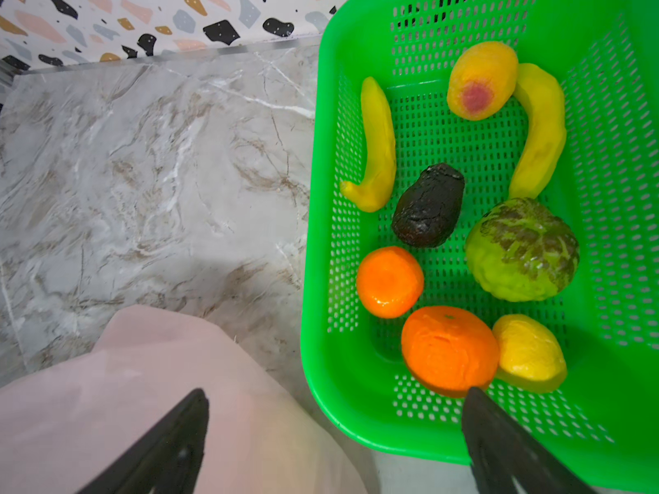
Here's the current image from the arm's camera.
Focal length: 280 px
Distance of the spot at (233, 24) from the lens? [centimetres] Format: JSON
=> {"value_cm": 43.1}
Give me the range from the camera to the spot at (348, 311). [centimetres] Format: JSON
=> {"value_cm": 24.5}
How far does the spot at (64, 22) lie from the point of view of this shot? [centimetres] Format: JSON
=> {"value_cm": 47.2}
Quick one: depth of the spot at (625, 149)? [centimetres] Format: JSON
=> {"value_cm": 20.8}
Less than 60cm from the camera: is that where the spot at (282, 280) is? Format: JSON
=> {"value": true}
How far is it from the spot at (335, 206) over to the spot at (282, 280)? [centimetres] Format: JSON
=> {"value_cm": 12.8}
